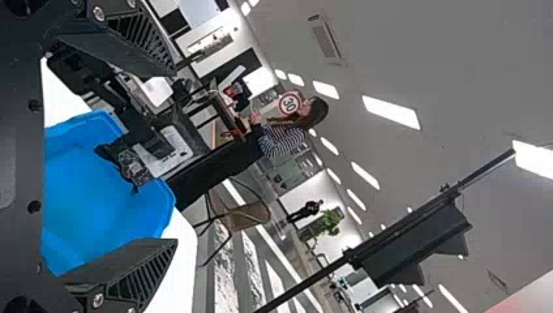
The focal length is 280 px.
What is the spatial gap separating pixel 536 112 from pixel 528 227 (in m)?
1.263

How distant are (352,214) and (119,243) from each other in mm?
6476

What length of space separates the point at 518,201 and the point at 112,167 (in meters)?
3.228

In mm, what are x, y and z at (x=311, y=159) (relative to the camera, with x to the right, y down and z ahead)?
(698, 105, 6581)

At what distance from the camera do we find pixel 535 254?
273.4 centimetres

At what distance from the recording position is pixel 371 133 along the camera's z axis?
477.1cm

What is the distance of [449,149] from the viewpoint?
3131mm

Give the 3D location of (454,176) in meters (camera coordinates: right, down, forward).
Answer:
(2.043, 0.253, 3.311)

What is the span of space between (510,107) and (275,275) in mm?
3862

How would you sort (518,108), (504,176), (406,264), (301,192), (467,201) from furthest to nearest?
(301,192), (467,201), (504,176), (518,108), (406,264)

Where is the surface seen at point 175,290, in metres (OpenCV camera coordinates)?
(-0.214, 0.274, 0.571)

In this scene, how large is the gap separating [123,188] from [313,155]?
6.113 meters

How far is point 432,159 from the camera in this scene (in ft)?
11.643

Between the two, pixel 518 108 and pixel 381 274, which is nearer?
pixel 381 274

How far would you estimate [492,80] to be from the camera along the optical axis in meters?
2.180

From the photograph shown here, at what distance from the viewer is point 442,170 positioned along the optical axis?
3466 millimetres

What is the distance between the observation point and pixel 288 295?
177.4 centimetres

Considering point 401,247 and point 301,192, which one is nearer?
point 401,247

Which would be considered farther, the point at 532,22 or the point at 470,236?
the point at 470,236

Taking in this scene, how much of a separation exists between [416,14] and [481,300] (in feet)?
14.255

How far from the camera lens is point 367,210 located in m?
6.660

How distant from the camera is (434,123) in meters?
3.120

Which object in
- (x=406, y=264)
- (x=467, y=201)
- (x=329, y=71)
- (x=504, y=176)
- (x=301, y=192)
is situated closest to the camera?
(x=406, y=264)
